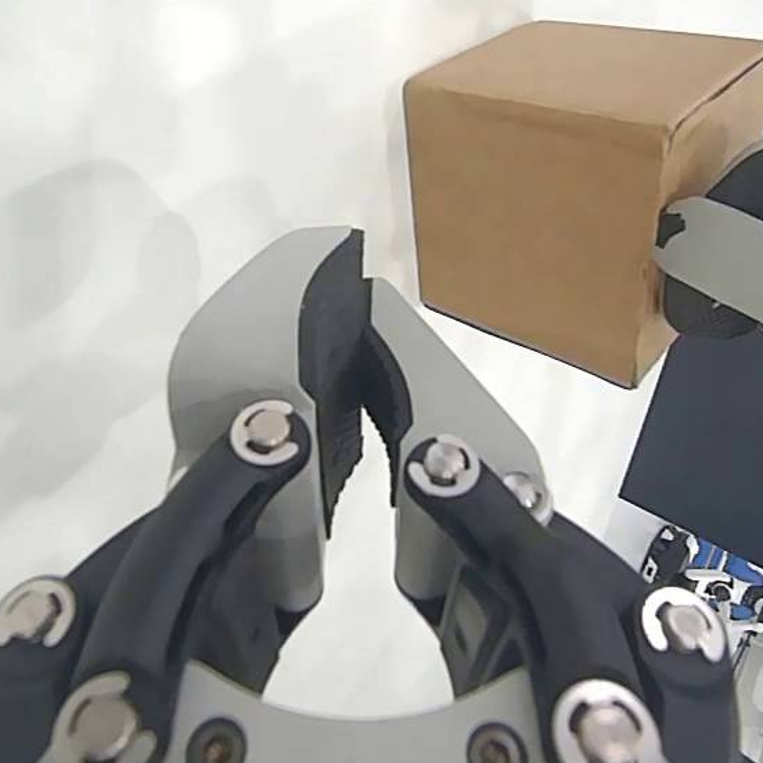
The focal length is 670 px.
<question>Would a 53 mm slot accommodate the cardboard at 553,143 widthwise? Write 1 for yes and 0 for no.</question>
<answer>0</answer>
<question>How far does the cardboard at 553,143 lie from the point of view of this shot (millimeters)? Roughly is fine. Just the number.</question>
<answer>172</answer>
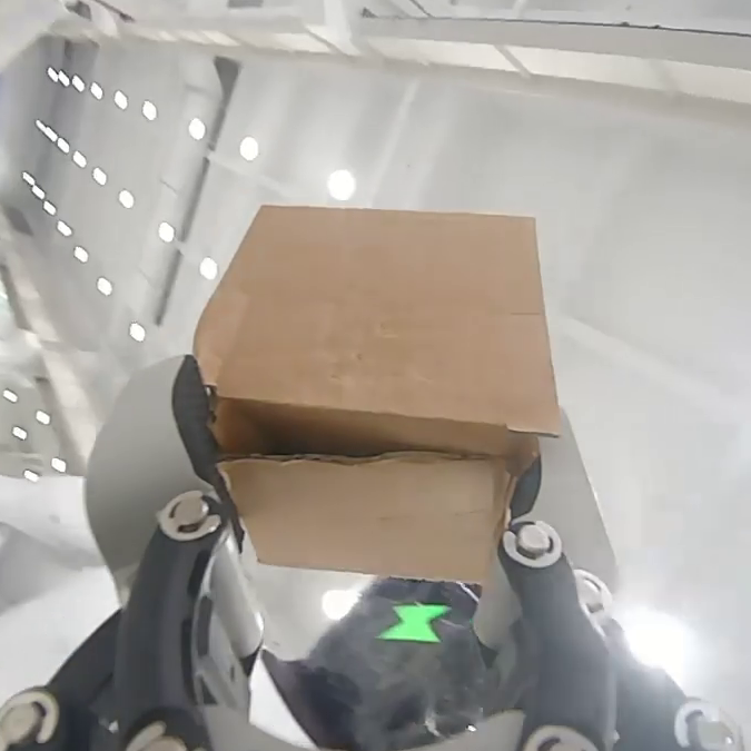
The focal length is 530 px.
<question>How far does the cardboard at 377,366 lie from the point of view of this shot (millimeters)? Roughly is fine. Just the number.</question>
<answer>114</answer>
